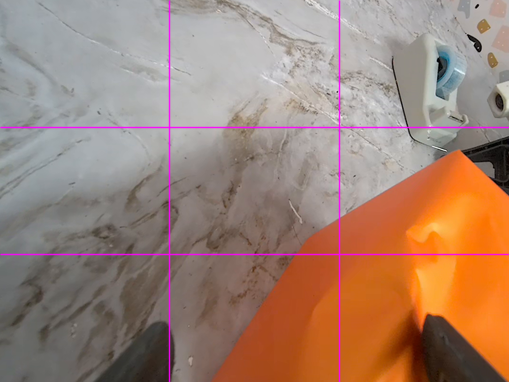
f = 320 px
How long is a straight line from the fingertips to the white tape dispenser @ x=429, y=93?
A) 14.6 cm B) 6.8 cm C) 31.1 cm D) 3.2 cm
C
